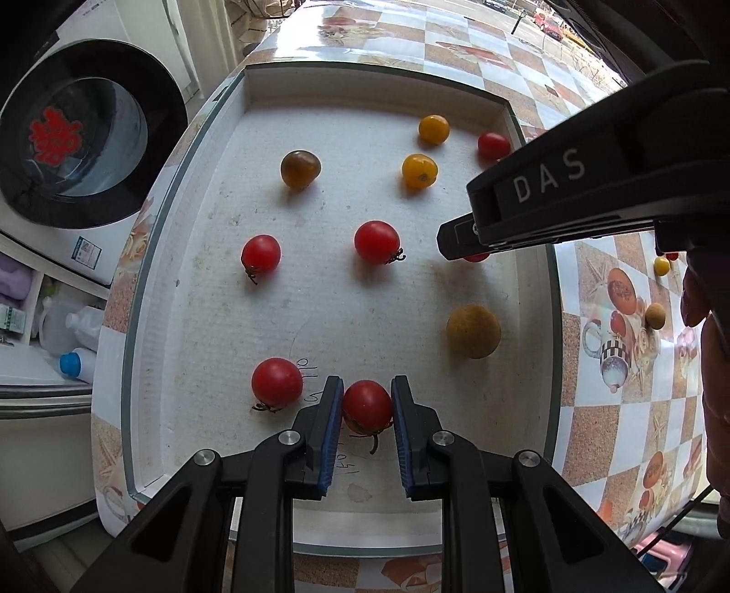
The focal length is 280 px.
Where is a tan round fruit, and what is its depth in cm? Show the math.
Location: (473, 331)
Edges: (473, 304), (473, 359)
Span in pixels = 359 - 304 = 55 px
Actual span ≈ 2.6 cm
Depth = focal length · actual span / span in pixels = 280 · 2.6 / 55 = 13.2 cm
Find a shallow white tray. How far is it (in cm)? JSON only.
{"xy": [237, 151], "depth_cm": 15.7}
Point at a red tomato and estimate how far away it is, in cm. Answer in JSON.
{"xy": [367, 406], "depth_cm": 10.8}
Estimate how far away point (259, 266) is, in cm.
12.6
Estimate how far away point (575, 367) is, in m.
0.15
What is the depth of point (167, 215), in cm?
11.4
